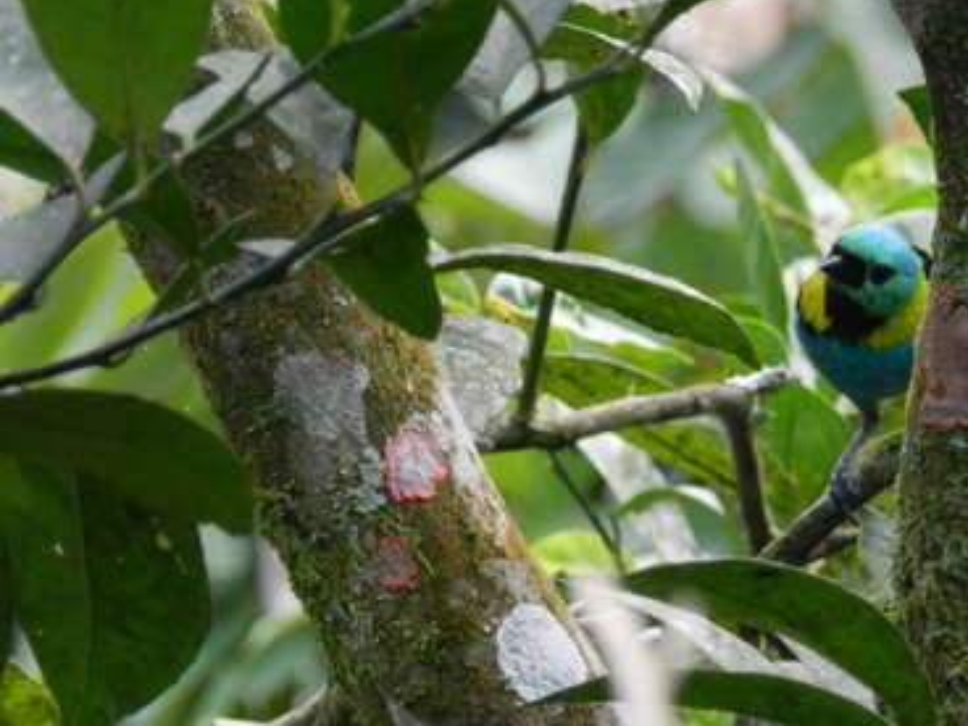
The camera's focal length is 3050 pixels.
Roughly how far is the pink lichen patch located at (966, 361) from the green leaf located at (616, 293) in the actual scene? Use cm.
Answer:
Estimated: 12.6 cm.
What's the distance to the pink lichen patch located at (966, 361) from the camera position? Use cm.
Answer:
It's roughly 105.7 cm from the lens.
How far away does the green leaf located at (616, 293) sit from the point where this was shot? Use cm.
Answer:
About 103.1 cm.
